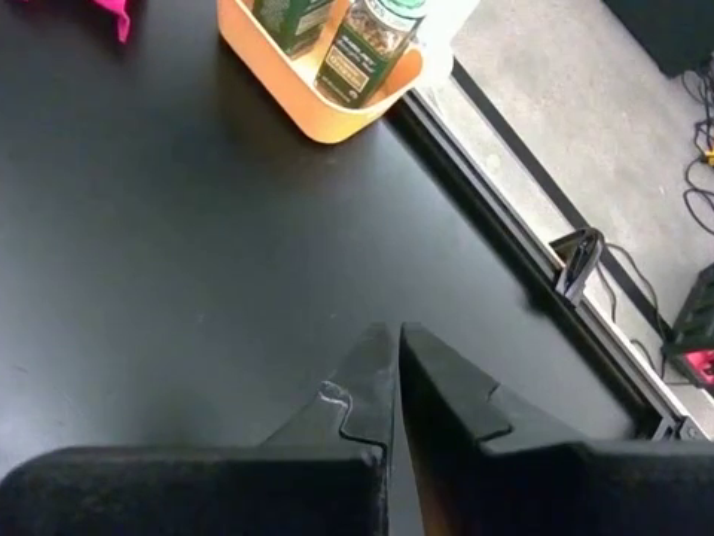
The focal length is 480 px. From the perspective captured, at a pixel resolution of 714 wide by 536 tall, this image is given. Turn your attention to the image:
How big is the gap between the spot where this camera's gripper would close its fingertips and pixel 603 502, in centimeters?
7.4

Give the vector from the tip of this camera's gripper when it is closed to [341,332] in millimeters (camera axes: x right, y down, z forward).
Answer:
(-22, 26, 224)

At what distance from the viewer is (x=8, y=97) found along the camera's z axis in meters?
0.303

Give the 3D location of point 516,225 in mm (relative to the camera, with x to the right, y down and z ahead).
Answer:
(135, -36, 406)

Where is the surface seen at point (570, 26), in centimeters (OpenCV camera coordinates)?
(91.3, -103.5, 204.5)

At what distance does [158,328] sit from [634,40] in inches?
102.01

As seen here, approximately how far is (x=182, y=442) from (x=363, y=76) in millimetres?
265

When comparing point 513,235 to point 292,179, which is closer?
point 292,179

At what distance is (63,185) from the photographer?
298 millimetres

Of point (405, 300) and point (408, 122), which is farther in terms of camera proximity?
point (408, 122)

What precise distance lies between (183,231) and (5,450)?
0.151 metres

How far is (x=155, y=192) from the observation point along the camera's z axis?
31.7 cm

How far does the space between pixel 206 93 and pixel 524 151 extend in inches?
60.26

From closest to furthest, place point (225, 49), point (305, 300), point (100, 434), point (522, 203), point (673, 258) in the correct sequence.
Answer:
point (100, 434), point (305, 300), point (225, 49), point (522, 203), point (673, 258)

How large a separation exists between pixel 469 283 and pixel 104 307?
25.7 centimetres

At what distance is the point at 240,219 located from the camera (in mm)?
332

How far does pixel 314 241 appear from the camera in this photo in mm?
348

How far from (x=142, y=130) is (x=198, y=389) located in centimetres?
17.7

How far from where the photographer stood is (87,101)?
1.050 feet

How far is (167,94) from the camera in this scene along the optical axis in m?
0.343

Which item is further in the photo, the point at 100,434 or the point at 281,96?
the point at 281,96

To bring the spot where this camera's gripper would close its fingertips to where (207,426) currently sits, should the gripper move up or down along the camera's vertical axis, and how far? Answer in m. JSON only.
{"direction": "down", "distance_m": 0.074}

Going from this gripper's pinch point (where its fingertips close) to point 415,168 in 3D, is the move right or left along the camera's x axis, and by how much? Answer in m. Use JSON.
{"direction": "right", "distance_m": 0.037}

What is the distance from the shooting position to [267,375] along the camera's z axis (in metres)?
0.306

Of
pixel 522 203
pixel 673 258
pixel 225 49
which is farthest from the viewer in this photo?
pixel 673 258

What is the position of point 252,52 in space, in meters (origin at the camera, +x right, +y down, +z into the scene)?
(-0.075, -0.154, 0.346)

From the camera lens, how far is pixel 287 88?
13.36 inches
